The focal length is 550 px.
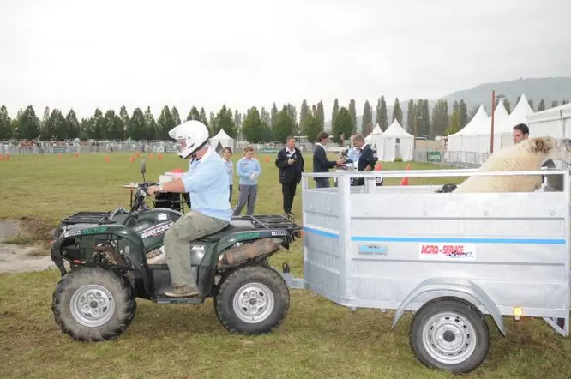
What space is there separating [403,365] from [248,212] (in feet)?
27.6

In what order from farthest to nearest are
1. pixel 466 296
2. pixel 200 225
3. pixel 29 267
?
pixel 29 267 → pixel 200 225 → pixel 466 296

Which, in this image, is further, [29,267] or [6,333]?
[29,267]

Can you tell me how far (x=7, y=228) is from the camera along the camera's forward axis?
40.0ft

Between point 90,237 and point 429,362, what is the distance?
347cm

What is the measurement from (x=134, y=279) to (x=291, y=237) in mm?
1673

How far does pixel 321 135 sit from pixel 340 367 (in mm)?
8002

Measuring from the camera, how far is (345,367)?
4.83 metres

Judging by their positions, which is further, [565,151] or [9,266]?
[9,266]

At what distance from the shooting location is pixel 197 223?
547 cm

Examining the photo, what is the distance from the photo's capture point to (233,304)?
218 inches

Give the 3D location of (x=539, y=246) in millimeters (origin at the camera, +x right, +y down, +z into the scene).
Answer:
(2054, 461, 4408)

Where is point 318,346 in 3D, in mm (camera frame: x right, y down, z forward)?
(322, 1533, 5357)

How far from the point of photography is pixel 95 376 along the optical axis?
467 cm

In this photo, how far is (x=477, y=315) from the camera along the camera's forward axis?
451 cm

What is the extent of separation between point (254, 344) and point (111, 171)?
98.6 feet

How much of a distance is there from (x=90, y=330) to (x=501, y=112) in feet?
125

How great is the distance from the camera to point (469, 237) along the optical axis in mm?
4539

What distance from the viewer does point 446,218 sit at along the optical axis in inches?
181

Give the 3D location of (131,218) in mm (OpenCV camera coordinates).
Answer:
(-1595, 298, 5709)

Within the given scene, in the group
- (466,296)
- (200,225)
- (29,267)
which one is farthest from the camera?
(29,267)

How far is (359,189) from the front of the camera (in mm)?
6864

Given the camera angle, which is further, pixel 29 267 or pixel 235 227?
pixel 29 267
